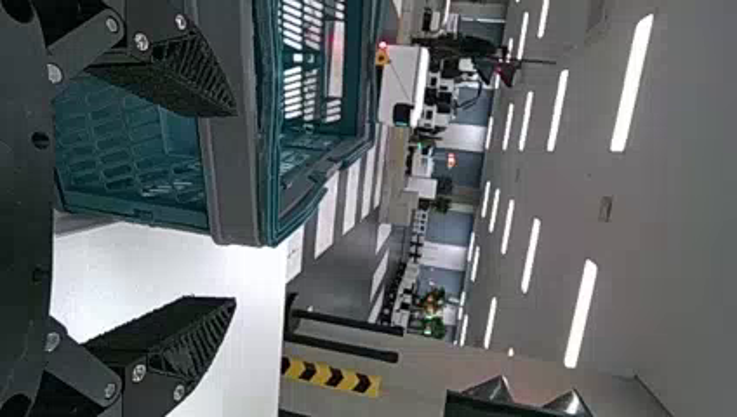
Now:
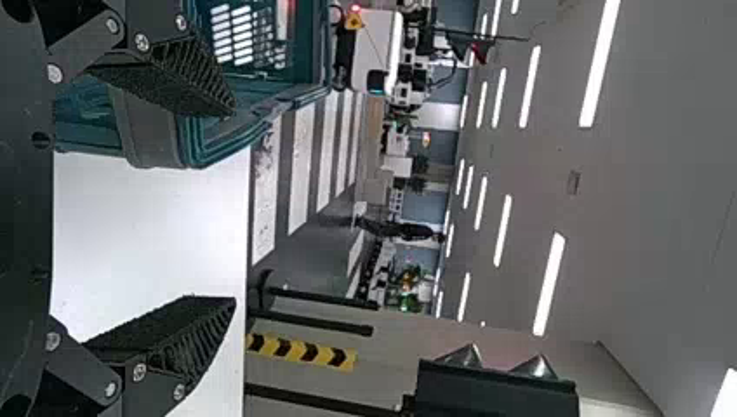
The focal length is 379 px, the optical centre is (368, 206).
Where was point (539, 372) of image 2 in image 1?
[573, 410]
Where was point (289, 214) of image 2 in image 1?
[316, 237]
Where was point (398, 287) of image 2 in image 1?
[423, 310]
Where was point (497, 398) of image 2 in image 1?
out of view
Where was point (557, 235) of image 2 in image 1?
[588, 262]
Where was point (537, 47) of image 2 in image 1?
[565, 72]
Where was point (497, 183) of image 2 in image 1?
[525, 207]
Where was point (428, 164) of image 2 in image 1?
[453, 185]
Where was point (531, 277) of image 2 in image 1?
[561, 304]
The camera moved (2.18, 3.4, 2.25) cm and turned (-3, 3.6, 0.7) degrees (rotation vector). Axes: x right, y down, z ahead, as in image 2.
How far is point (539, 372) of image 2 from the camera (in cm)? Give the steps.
Same point in image 1: (573, 410)
Lens distortion: small
With the camera's turn undone = (573, 410) rotated by (3, -3.6, -0.7) degrees = (541, 377)
Disparity in y = 377 - 372 = 5 px, too small to triangulate
Estimated depth ≈ 181.9 cm
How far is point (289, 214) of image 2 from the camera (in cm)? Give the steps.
Same point in image 1: (316, 237)
Lens distortion: small
With the camera's turn undone = (316, 237) rotated by (3, -3.6, -0.7) degrees = (292, 218)
Disparity in y = 218 - 214 = 4 px, too small to triangulate
Estimated depth ≈ 328.1 cm
